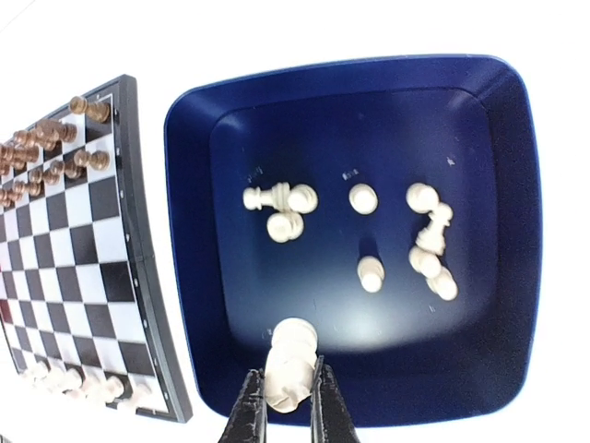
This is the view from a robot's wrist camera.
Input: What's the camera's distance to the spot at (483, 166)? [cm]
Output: About 16.9 cm
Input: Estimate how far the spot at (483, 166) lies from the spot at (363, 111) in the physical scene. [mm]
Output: About 83 mm
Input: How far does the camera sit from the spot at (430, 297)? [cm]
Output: About 18.2 cm
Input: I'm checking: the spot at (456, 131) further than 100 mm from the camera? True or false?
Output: True
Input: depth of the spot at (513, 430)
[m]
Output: About 0.172 m
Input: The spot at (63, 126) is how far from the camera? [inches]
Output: About 7.9 in
